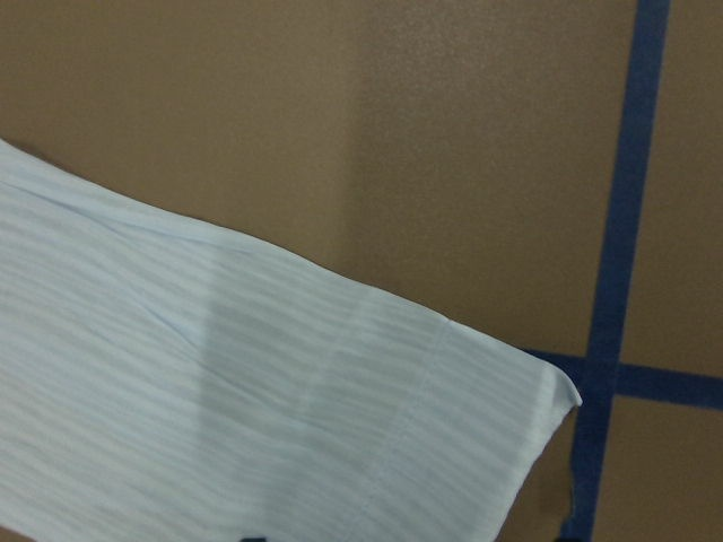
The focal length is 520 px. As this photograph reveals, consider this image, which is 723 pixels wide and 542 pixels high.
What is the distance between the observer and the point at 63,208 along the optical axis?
0.581 ft

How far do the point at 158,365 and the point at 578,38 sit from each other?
172mm

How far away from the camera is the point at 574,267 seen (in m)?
0.164

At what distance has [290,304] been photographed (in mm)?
171

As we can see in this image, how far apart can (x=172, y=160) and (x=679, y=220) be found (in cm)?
16.4

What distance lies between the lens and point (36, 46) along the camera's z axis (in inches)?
7.05

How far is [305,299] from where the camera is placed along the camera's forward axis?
17.0 cm

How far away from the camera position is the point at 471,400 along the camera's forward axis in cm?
16.4

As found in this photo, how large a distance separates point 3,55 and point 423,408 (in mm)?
187

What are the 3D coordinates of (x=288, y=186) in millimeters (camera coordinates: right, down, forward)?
(-24, -27, 172)

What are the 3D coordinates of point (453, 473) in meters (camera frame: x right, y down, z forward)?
(0.029, 0.065, 0.165)

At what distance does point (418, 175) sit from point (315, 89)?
4.4cm

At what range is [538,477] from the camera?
165 millimetres

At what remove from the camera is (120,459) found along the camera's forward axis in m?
0.174

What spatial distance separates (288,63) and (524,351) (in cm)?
12.1

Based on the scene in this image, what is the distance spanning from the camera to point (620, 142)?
6.45 inches

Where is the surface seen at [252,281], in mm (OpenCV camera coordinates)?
(-36, 4, 172)

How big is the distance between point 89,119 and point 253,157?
5.9 cm
